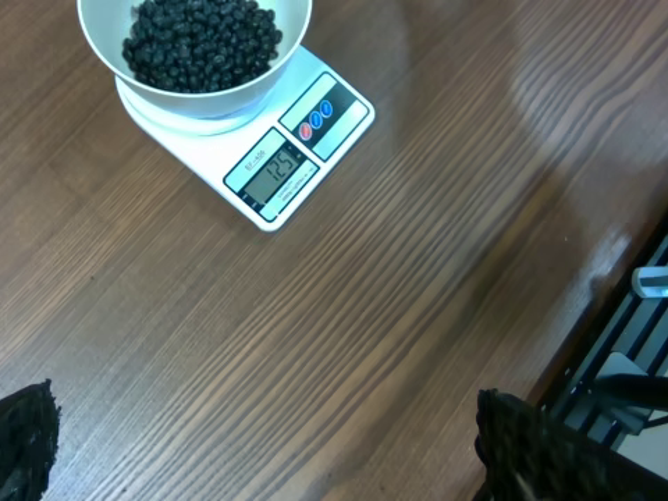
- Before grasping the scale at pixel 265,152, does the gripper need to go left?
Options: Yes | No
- Yes
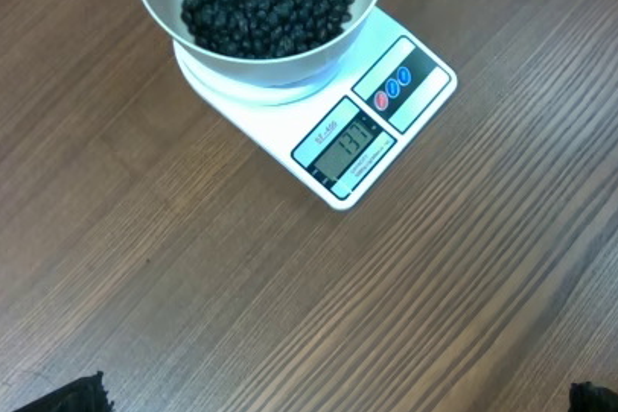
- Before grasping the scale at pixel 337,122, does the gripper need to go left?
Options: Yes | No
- Yes
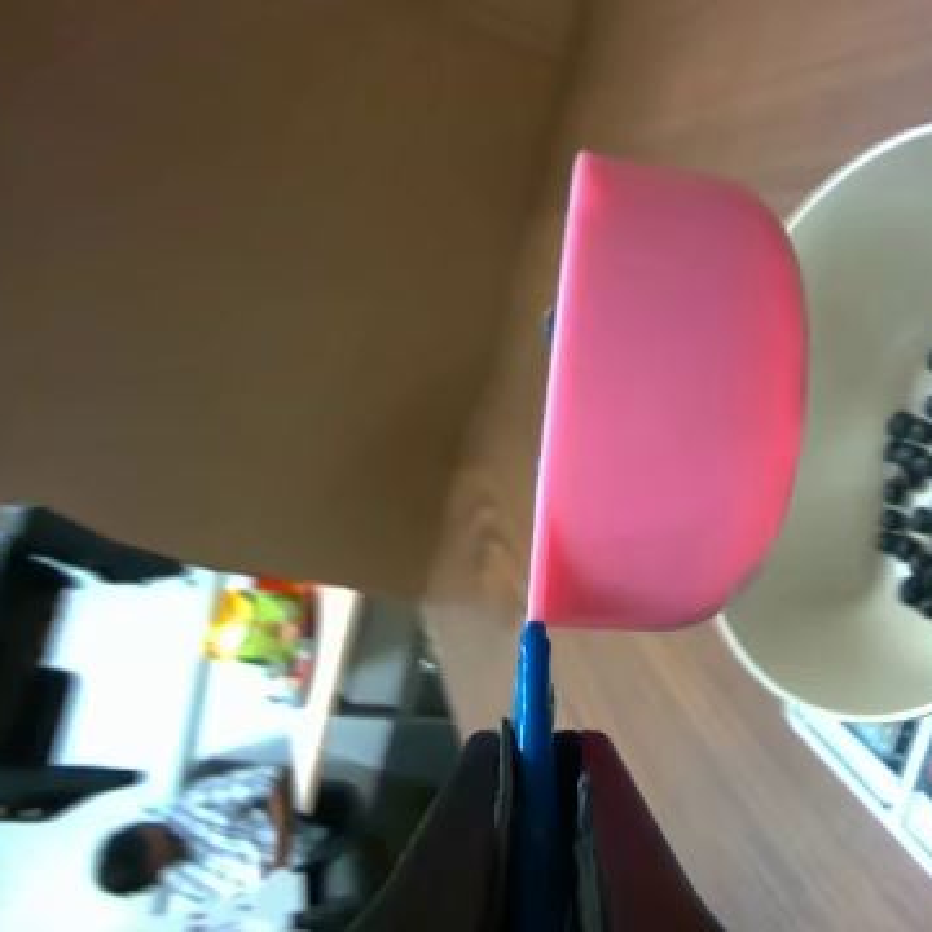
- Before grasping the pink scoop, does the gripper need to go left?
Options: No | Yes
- No
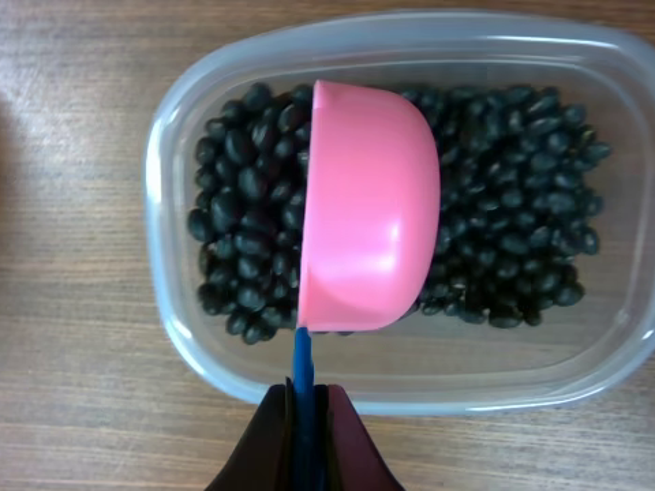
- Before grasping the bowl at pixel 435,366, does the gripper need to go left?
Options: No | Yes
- No
